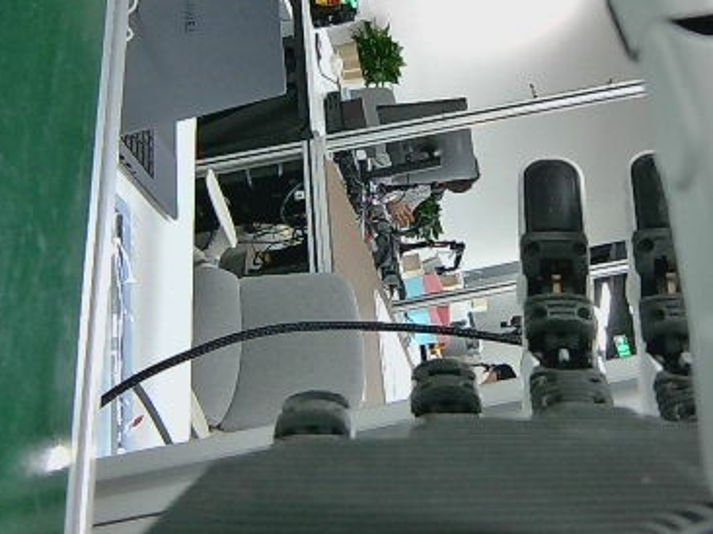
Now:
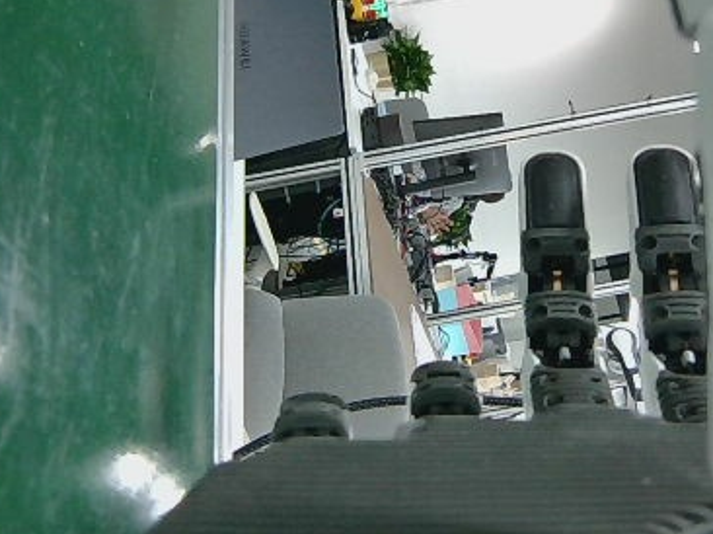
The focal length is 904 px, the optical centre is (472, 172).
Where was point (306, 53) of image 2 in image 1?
[252, 17]
